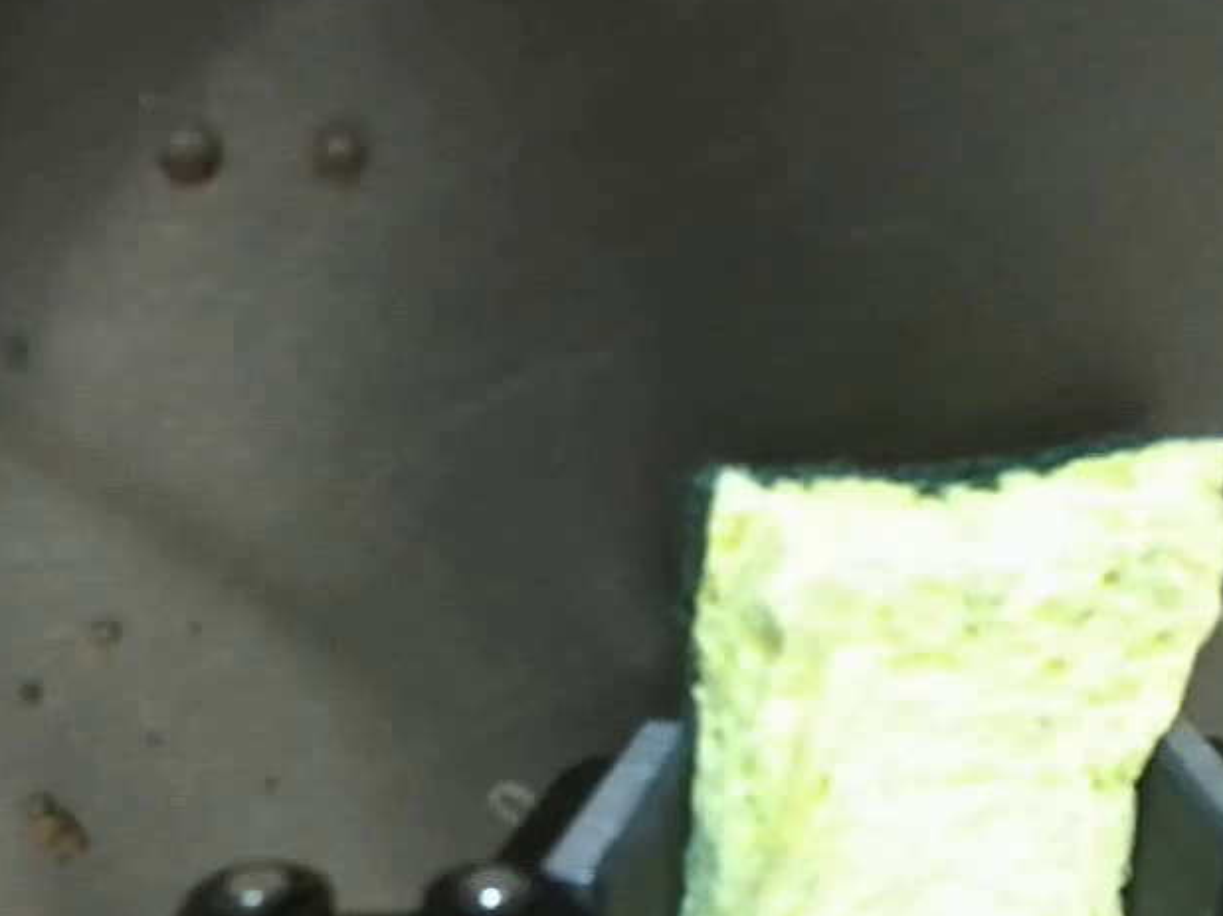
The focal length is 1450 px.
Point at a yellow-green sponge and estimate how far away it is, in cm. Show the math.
Pixel: (950, 740)
Opposite edges: (692, 732), (1149, 758)
Size in pixels = √((1149 − 692)² + (758 − 732)²) = 458 px
Actual size ≈ 4.6 cm
Depth = focal length × actual size ÷ size in pixels = 1450 × 4.6 ÷ 458 = 14.6 cm
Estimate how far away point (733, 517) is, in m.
0.14
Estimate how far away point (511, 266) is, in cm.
13.7
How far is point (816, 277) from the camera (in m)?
0.14
